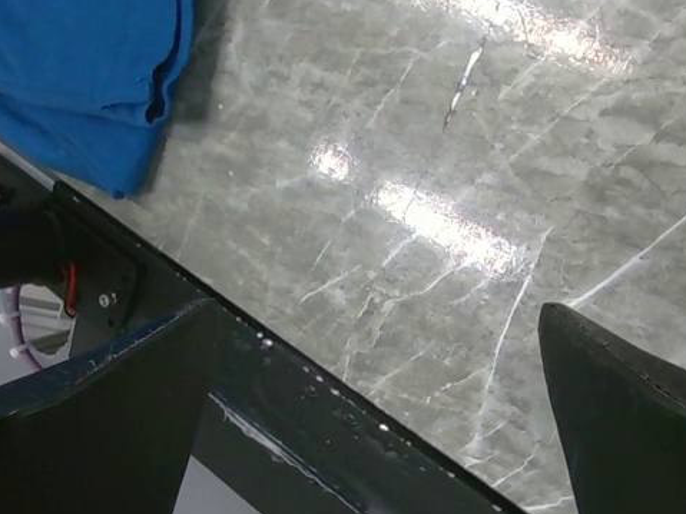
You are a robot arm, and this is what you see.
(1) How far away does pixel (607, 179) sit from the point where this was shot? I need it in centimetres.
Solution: That's 27 centimetres.
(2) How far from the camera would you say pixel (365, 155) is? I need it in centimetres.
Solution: It's roughly 33 centimetres from the lens.
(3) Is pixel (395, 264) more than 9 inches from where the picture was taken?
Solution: yep
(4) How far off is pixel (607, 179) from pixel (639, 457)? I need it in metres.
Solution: I get 0.21 metres.
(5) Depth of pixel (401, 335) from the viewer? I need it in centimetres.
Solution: It's roughly 34 centimetres from the lens.
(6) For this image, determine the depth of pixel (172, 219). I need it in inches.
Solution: It's about 16 inches away.
